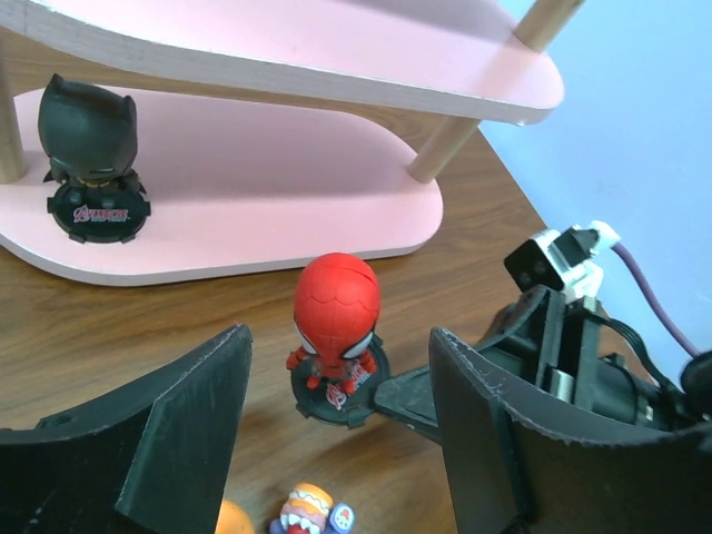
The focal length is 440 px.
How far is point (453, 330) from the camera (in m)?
0.41
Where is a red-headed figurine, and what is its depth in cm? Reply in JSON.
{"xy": [337, 299], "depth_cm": 15.8}
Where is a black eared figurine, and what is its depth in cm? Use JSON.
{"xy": [87, 122], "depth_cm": 21.1}
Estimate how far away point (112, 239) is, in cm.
27.7
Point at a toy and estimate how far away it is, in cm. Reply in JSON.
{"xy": [309, 512], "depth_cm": 23.7}
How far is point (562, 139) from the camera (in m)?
0.62
